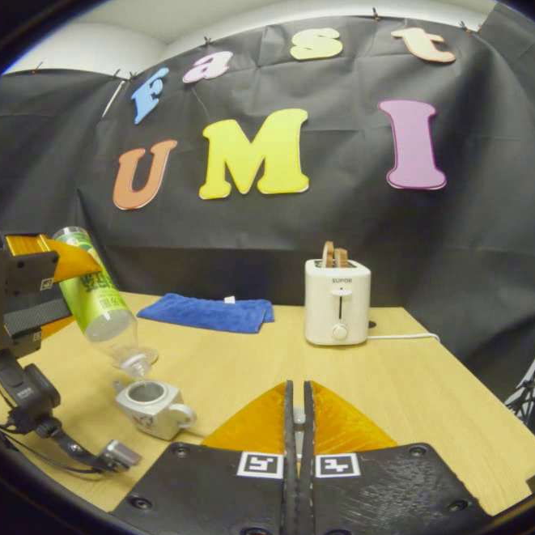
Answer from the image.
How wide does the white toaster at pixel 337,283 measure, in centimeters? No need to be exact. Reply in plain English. The white toaster at pixel 337,283 measures 12 centimeters across.
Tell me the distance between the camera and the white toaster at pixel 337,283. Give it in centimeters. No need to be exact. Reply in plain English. The camera depth at the white toaster at pixel 337,283 is 48 centimeters.
